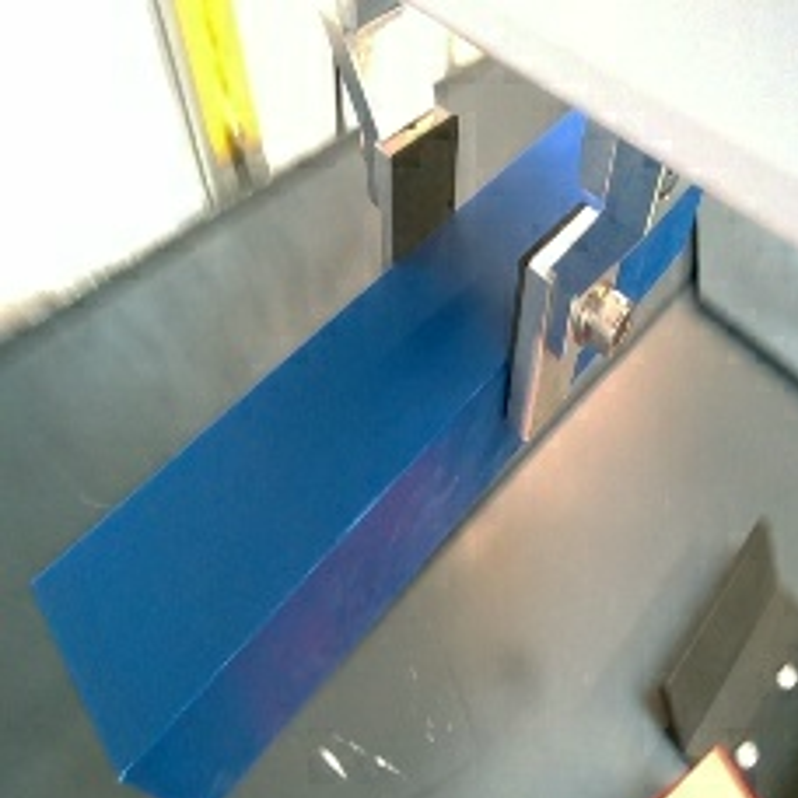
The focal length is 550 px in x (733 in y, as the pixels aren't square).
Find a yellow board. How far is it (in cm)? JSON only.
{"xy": [211, 33], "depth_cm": 32.9}
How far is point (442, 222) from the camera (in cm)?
17.2
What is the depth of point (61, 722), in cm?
27.1
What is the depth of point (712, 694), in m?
0.333
